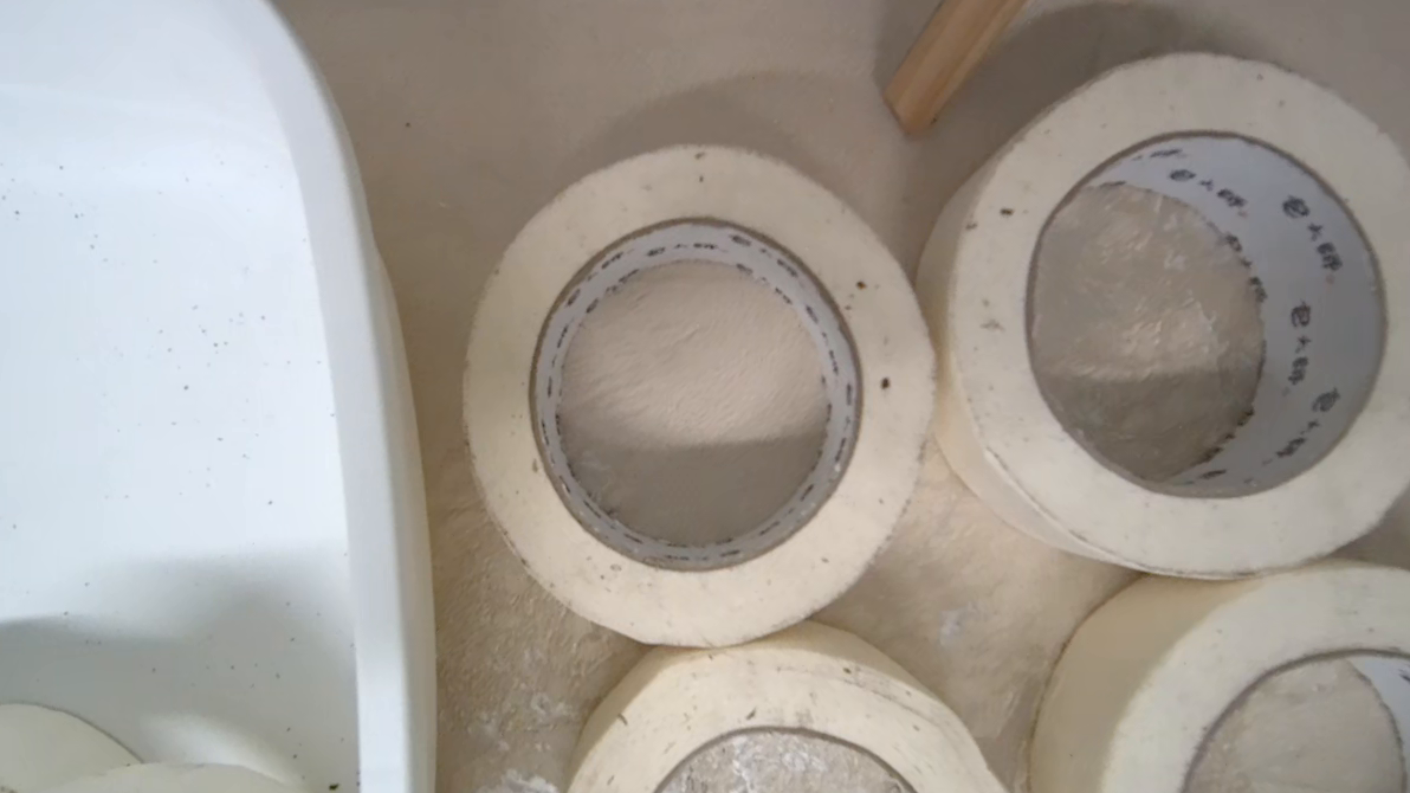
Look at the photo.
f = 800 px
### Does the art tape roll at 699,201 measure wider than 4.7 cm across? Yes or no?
Yes

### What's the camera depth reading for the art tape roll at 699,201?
19.8 cm

